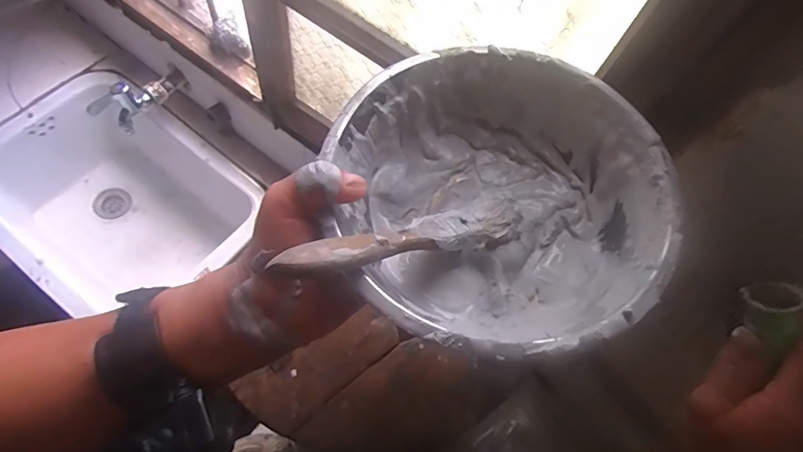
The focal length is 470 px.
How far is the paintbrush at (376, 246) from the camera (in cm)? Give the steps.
Edge pixels: (265, 265), (513, 225)
Actual size across the line of sight ≈ 14.2 cm
Apparent size = √((513 - 265)² + (265 - 225)²) = 251 px
Depth = focal length · actual size / apparent size = 470 · 14.2 / 251 = 26.6 cm
